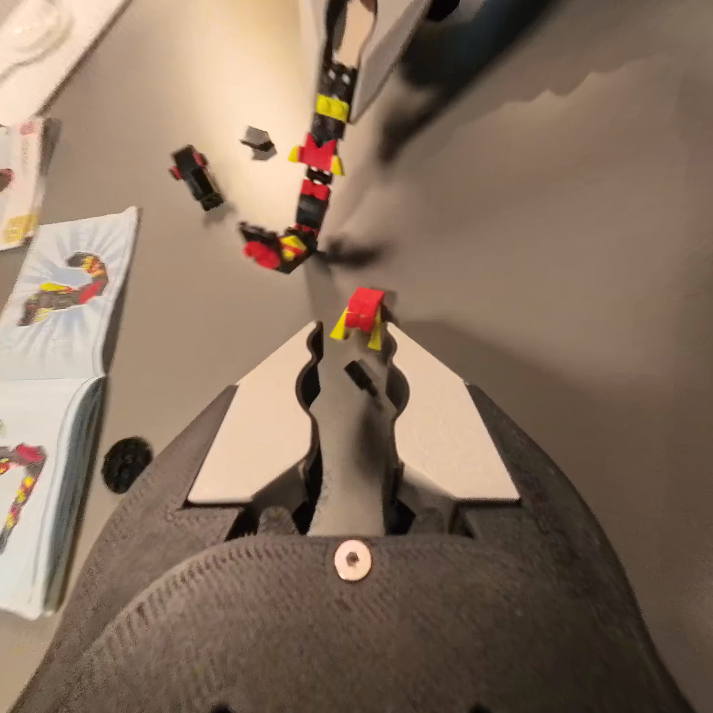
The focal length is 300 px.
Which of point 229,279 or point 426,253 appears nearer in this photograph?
point 426,253

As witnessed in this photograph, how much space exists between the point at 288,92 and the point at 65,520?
0.330m

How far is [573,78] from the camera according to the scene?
185mm

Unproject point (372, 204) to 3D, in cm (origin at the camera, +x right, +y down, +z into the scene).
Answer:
(1.0, -9.8, 19.3)

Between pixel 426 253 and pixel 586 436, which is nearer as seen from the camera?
pixel 586 436

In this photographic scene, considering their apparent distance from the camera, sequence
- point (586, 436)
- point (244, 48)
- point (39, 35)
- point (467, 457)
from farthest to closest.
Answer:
point (39, 35) > point (244, 48) > point (586, 436) > point (467, 457)

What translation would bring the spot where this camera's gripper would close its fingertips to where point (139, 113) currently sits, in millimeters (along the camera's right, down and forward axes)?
(-192, -200, 113)

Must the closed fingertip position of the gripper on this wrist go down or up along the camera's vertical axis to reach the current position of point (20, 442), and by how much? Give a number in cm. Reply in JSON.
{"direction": "down", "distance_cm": 6.8}

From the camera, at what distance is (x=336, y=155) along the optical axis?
0.159 m

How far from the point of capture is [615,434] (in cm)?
13.6

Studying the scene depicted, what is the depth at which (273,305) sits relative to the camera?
0.190 metres

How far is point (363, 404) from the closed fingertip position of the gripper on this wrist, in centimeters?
4.3

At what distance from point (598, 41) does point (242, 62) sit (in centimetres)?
26.2

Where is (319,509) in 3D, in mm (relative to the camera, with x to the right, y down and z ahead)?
(-19, 79, 154)

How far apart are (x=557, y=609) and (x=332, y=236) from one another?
194 mm

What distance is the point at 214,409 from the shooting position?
0.085m

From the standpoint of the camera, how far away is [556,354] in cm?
14.9

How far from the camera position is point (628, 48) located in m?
0.182

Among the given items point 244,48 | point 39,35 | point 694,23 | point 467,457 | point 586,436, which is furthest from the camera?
point 39,35

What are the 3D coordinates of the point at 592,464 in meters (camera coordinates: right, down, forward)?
(0.106, 0.049, 0.135)

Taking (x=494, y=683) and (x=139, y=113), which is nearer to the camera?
(x=494, y=683)

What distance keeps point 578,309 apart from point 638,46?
0.578 feet

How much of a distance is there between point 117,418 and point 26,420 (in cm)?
5.5

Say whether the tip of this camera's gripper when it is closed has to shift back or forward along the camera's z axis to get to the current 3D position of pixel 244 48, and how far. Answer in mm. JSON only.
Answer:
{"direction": "forward", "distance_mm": 105}

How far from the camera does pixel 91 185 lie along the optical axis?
0.254 metres

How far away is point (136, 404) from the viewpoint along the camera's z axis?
192 mm

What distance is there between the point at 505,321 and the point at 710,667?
0.152 metres
